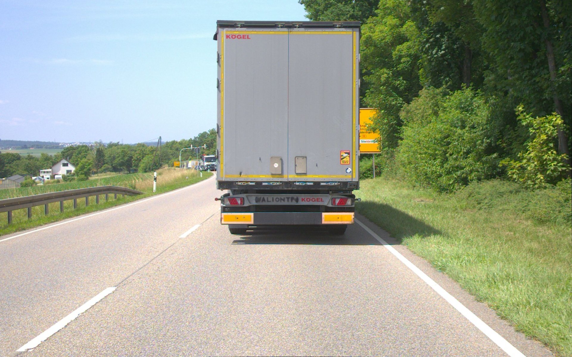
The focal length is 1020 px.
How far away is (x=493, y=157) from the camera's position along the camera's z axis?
33.0 meters

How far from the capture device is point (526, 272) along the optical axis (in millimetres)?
13533

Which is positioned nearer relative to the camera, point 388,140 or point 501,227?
point 501,227

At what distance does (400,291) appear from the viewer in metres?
12.1

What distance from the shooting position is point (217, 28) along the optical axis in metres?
17.3

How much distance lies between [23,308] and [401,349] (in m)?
4.42

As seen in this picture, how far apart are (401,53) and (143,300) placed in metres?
51.1

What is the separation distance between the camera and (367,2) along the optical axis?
7417cm

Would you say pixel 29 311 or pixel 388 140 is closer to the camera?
pixel 29 311

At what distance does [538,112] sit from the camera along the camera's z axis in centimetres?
2923

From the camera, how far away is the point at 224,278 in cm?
1330

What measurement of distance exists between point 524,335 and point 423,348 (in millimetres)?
1213

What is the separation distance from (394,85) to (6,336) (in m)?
51.2

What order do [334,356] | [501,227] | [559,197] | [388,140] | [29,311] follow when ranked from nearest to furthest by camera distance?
[334,356] < [29,311] < [501,227] < [559,197] < [388,140]

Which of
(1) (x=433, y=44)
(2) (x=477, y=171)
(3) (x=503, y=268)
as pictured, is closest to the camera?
(3) (x=503, y=268)

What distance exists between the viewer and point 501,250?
1765cm

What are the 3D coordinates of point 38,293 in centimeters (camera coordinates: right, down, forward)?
(-288, 138, 1197)

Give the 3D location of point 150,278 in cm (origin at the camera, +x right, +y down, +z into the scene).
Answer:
(-173, 132, 1317)

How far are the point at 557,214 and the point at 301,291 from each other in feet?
41.5

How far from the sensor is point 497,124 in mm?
34572

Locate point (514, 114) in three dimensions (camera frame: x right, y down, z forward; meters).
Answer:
(7.59, -1.99, 33.59)

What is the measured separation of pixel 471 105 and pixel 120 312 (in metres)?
28.6

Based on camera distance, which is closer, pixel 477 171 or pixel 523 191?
pixel 523 191
